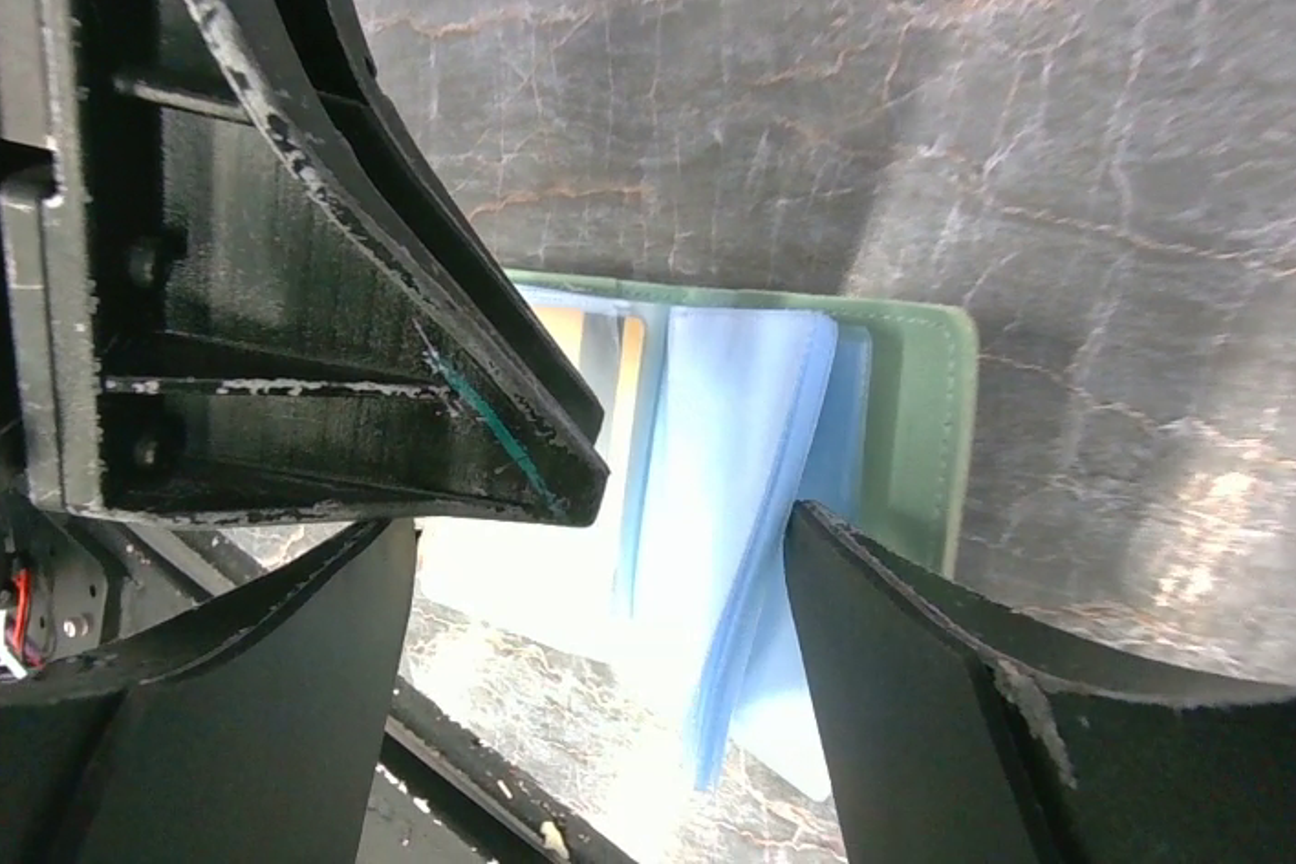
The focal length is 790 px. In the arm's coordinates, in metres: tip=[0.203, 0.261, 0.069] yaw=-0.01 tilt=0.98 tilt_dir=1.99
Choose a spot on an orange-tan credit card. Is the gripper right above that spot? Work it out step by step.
Orange-tan credit card: at (625, 352)
Going straight down, the gripper lands at: (686, 497)
Gap right in the picture ≈ -0.022 m
Gap up in the picture ≈ 0.035 m
Picture right, in the arm's axes = (cos(yaw), sin(yaw)) = (cos(-0.01), sin(-0.01)) = (1.000, -0.010)
Picture up, in the arm's axes = (-sin(yaw), cos(yaw)) = (0.010, 1.000)
Move = gap right × picture right + gap up × picture up = -0.022 × (1.000, -0.010) + 0.035 × (0.010, 1.000) = (-0.022, 0.035) m
Target = tip + move = (0.203, 0.261) + (-0.022, 0.035) = (0.181, 0.296) m
Length of the move = √((-0.022)² + 0.035²) = 0.041 m
Lined up (within 0.02 m)? 0.041 ≥ 0.02, so no
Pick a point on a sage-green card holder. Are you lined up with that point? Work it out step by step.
Sage-green card holder: at (921, 407)
Going straight down, the gripper lands at: (686, 497)
Gap right in the picture ≈ 0.048 m
Gap up in the picture ≈ 0.020 m
Picture right, in the arm's axes = (cos(yaw), sin(yaw)) = (cos(-0.01), sin(-0.01)) = (1.000, -0.010)
Picture up, in the arm's axes = (-sin(yaw), cos(yaw)) = (0.010, 1.000)
Move = gap right × picture right + gap up × picture up = 0.048 × (1.000, -0.010) + 0.020 × (0.010, 1.000) = (0.048, 0.020) m
Target = tip + move = (0.203, 0.261) + (0.048, 0.020) = (0.251, 0.281) m
Length of the move = √(0.048² + 0.020²) = 0.052 m
Lined up (within 0.02 m)? 0.052 ≥ 0.02, so no
